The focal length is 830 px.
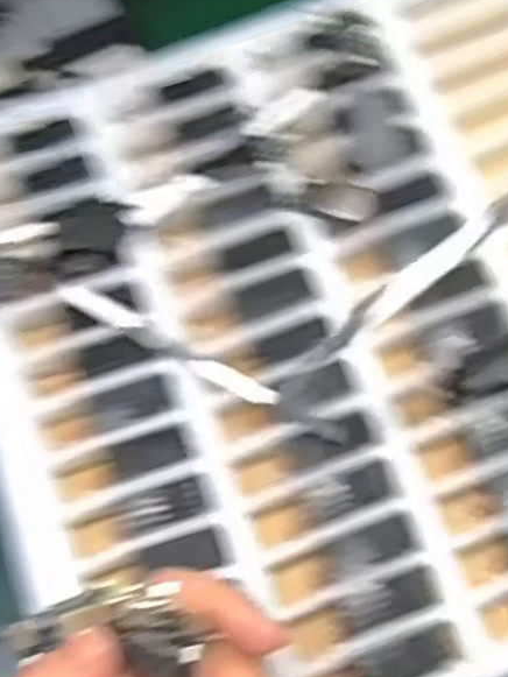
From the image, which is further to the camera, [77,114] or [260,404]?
[77,114]

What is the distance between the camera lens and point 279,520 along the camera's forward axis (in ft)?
1.215

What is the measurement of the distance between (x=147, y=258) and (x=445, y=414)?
160mm

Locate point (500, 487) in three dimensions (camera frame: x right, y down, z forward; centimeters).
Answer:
(10.9, 6.7, 35.3)

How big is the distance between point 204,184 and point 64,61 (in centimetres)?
18.1

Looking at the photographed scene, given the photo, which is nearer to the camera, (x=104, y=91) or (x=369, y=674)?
(x=369, y=674)

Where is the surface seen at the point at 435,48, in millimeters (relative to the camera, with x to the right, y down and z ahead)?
(98, -154, 441)

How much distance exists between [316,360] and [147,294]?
0.086 metres

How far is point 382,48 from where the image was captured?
0.424m

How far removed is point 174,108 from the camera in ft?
1.443

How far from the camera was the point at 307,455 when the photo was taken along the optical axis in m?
0.369

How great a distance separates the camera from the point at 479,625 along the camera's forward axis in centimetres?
33.2

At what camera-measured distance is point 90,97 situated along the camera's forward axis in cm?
44.8

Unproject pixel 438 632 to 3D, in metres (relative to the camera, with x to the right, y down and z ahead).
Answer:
(0.078, 0.124, 0.336)

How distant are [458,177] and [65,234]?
19.3 centimetres

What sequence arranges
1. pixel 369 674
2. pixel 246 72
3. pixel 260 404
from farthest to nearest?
pixel 246 72 → pixel 260 404 → pixel 369 674

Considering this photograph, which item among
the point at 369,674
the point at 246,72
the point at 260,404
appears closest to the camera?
the point at 369,674

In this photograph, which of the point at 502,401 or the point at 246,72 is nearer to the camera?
the point at 502,401

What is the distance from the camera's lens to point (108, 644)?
25.1 cm

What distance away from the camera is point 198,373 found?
0.385 m

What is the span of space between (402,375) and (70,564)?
6.60 inches

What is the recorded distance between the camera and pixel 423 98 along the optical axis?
0.413 m

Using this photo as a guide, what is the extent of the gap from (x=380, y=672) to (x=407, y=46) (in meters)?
0.301
